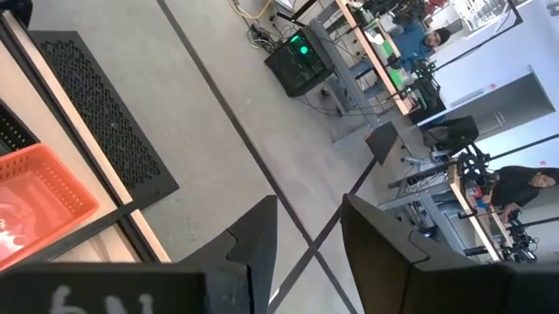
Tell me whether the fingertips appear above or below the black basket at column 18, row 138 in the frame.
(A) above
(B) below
(B)
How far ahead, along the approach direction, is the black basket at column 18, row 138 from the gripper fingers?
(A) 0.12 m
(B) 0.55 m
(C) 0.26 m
(C)
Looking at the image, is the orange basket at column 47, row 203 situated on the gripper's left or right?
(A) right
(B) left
(B)
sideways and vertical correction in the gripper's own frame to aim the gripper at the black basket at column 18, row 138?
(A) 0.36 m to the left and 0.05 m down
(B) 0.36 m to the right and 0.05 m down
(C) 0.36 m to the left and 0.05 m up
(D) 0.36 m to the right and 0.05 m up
(A)
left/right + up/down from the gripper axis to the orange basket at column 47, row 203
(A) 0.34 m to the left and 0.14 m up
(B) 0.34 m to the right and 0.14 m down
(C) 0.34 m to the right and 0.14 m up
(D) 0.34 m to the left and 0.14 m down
(D)
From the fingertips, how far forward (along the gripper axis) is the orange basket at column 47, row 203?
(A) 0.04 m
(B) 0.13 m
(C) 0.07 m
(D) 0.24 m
(D)
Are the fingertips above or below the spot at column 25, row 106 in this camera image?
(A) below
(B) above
(A)
